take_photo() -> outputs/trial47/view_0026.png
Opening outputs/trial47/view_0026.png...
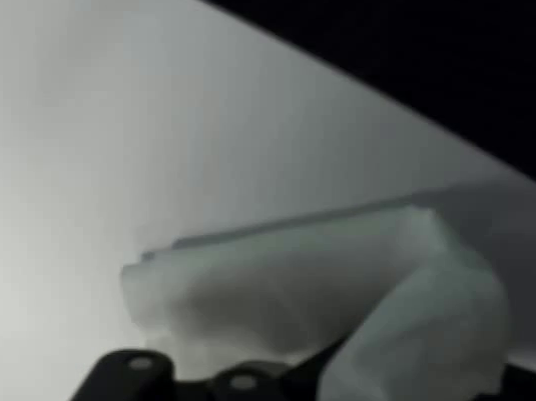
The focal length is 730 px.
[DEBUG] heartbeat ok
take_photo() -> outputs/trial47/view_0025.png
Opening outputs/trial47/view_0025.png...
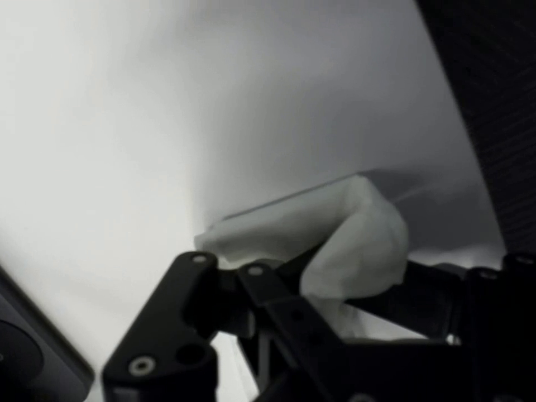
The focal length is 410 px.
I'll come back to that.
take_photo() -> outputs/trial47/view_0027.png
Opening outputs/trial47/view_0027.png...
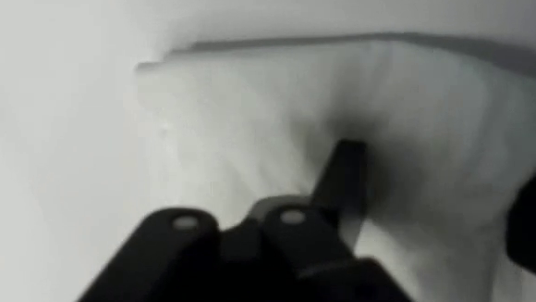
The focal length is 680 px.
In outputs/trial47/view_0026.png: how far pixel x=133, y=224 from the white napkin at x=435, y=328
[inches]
2.6 inches
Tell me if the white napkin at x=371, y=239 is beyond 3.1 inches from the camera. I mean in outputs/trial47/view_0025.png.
yes
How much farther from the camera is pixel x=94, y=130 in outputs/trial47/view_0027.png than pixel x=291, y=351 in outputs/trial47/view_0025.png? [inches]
4.5 inches
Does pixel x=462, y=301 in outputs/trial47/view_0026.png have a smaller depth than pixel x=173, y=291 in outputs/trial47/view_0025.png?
no
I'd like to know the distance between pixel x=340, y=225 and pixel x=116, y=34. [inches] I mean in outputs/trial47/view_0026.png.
2.3 inches
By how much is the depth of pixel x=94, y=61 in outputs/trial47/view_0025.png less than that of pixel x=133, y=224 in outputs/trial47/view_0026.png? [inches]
1.1 inches
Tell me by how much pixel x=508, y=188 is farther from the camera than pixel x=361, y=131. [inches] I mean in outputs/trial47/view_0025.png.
32.1 inches
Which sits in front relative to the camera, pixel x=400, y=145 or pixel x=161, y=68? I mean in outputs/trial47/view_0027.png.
pixel x=400, y=145
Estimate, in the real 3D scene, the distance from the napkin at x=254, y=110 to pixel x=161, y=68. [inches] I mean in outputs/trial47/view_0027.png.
1.1 inches
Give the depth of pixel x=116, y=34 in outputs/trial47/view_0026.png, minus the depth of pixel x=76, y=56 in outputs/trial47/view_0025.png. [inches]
0.8 inches
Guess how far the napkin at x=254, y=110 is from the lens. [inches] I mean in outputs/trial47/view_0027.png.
6.7 inches
